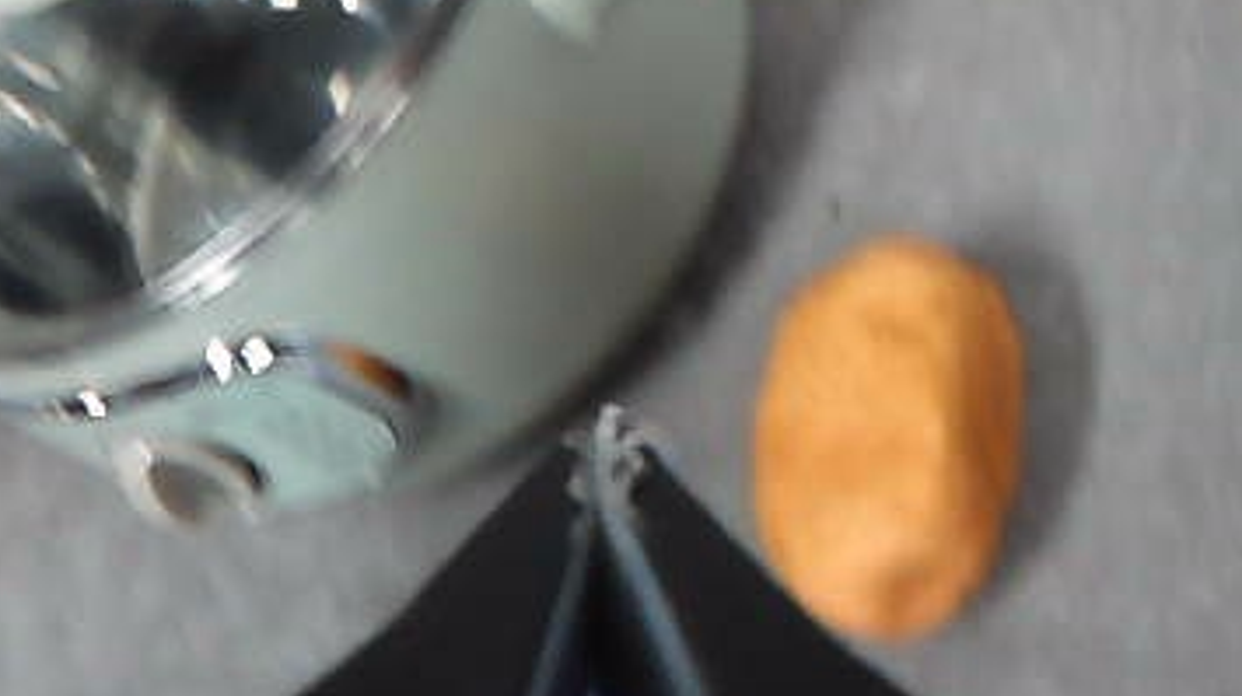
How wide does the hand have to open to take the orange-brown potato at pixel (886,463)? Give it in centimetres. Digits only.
6.0
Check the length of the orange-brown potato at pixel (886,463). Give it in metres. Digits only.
0.091
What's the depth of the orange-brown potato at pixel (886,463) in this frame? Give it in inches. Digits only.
13.7
